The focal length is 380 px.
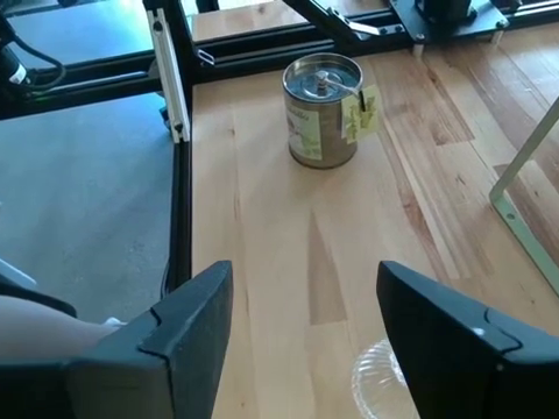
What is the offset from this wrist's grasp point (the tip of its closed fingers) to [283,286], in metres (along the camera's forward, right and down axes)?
(0.230, -0.006, 0.051)

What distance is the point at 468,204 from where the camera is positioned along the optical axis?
367mm

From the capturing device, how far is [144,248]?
1.356 meters

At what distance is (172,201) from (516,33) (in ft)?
1.651

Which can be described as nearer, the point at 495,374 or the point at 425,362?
the point at 495,374

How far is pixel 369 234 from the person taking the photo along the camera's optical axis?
0.360 m

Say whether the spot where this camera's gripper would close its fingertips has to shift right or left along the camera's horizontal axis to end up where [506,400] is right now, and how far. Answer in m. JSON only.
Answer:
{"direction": "right", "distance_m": 0.025}

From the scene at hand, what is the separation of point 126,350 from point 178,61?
19.16 inches

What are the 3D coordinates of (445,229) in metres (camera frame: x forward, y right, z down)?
(0.354, 0.155, 0.019)

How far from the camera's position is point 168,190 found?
4.926ft

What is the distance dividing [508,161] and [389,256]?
6.77 inches

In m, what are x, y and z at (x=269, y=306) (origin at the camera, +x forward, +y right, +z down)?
(0.330, -0.009, 0.085)

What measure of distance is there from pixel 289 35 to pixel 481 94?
266mm

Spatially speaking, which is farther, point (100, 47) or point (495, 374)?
point (100, 47)

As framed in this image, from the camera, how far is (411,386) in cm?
8.7

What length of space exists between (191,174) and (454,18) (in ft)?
1.301

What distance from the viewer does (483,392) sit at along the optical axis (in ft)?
0.204

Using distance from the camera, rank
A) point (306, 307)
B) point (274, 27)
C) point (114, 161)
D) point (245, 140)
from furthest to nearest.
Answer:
point (114, 161), point (274, 27), point (245, 140), point (306, 307)

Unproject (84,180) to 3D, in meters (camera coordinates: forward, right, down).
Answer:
(1.582, -0.824, -0.120)

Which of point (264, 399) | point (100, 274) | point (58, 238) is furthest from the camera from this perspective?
point (58, 238)

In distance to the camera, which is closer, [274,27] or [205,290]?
[205,290]

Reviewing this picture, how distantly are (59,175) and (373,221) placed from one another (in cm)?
163.4

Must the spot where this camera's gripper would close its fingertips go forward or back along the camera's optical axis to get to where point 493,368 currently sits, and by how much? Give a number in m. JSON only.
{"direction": "back", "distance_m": 0.050}

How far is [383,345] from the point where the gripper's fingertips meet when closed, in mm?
225

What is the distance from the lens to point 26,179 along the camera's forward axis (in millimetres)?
1626

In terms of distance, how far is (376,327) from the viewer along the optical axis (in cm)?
31.0

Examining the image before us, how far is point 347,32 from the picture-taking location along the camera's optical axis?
48.4 cm
